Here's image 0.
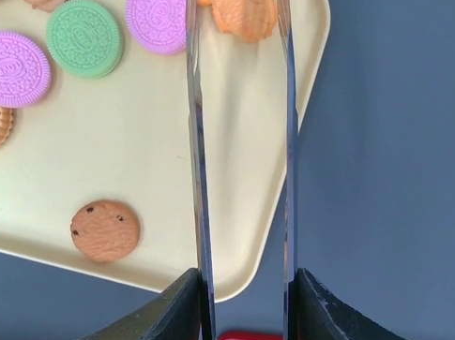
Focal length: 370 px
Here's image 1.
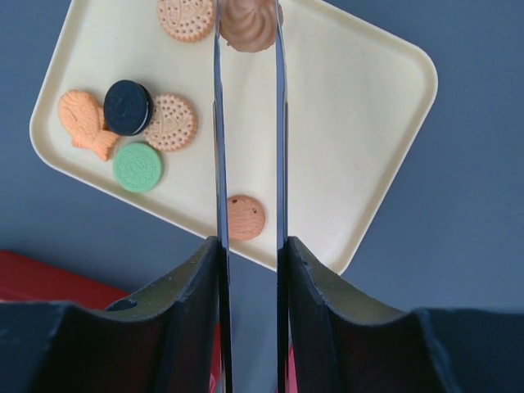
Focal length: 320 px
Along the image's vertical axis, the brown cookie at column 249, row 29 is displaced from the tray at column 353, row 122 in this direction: up.
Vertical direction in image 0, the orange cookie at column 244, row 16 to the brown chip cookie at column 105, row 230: down.
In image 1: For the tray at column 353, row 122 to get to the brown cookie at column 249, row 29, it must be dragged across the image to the left.
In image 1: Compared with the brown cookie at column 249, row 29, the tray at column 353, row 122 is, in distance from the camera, farther.
